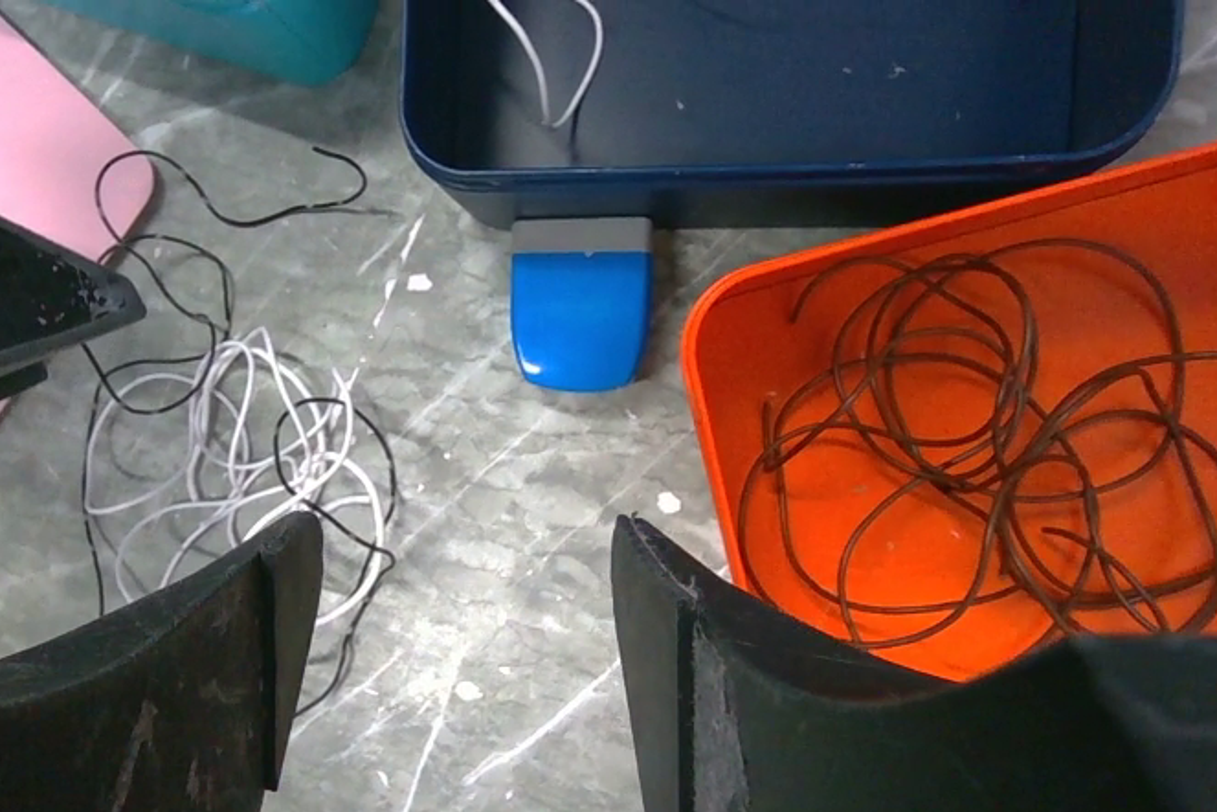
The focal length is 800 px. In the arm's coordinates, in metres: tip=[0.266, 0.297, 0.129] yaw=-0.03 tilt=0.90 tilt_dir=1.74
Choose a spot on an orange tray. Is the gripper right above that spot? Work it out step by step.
Orange tray: at (1170, 210)
Spot straight below the gripper: (566, 494)
Offset right in the image ≈ 0.171 m
Offset up in the image ≈ 0.082 m
Image right, in the arm's axes = (cos(yaw), sin(yaw)) = (cos(-0.03), sin(-0.03)) = (1.000, -0.030)
Image up, in the arm's axes = (-sin(yaw), cos(yaw)) = (0.030, 1.000)
Move = offset right * image right + offset up * image up = 0.171 * (1.000, -0.030) + 0.082 * (0.030, 1.000) = (0.173, 0.077) m
Target = tip + move = (0.266, 0.297) + (0.173, 0.077) = (0.439, 0.374) m
Length of the move = sqrt(0.173^2 + 0.077^2) = 0.189 m
Lined up (within 0.02 m)? 0.189 >= 0.02, so no
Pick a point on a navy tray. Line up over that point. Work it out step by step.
Navy tray: at (781, 111)
Spot straight below the gripper: (566, 494)
Offset right in the image ≈ 0.067 m
Offset up in the image ≈ 0.119 m
Image right, in the arm's axes = (cos(yaw), sin(yaw)) = (cos(-0.03), sin(-0.03)) = (1.000, -0.030)
Image up, in the arm's axes = (-sin(yaw), cos(yaw)) = (0.030, 1.000)
Move = offset right * image right + offset up * image up = 0.067 * (1.000, -0.030) + 0.119 * (0.030, 1.000) = (0.071, 0.117) m
Target = tip + move = (0.266, 0.297) + (0.071, 0.117) = (0.337, 0.414) m
Length of the move = sqrt(0.071^2 + 0.117^2) = 0.137 m
Lined up to begin with (within 0.02 m)? 0.137 >= 0.02, so no
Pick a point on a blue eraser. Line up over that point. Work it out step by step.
Blue eraser: at (580, 285)
Spot straight below the gripper: (566, 494)
Offset right in the image ≈ 0.008 m
Offset up in the image ≈ 0.064 m
Image right, in the arm's axes = (cos(yaw), sin(yaw)) = (cos(-0.03), sin(-0.03)) = (1.000, -0.030)
Image up, in the arm's axes = (-sin(yaw), cos(yaw)) = (0.030, 1.000)
Move = offset right * image right + offset up * image up = 0.008 * (1.000, -0.030) + 0.064 * (0.030, 1.000) = (0.010, 0.064) m
Target = tip + move = (0.266, 0.297) + (0.010, 0.064) = (0.276, 0.361) m
Length of the move = sqrt(0.010^2 + 0.064^2) = 0.065 m
Lined up to begin with (within 0.02 m)? 0.065 >= 0.02, so no
